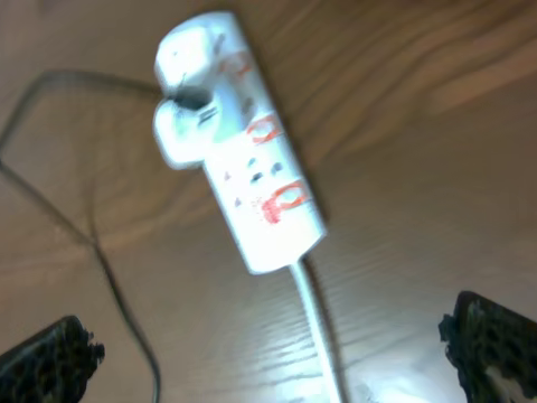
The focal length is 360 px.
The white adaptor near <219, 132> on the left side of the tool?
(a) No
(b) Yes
b
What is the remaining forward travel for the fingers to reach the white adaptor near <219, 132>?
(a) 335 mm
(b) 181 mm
b
